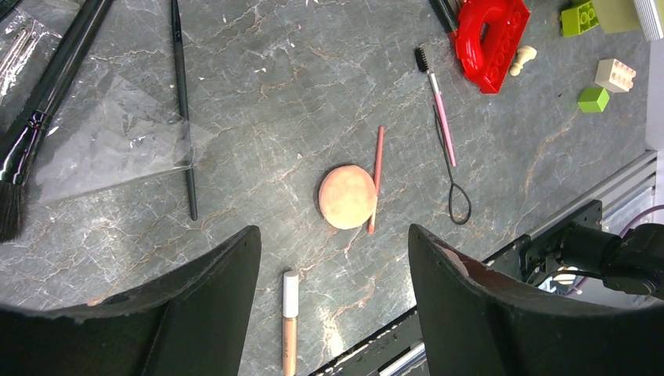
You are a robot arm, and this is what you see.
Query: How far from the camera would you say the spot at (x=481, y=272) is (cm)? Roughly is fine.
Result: 9 cm
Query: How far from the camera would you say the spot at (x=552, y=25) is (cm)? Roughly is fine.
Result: 42 cm
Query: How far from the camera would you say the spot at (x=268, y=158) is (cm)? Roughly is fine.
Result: 28 cm
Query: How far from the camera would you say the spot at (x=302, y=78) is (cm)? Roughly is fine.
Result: 28 cm
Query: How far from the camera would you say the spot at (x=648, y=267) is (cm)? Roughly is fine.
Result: 40 cm
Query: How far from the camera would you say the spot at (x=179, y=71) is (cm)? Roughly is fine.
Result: 23 cm
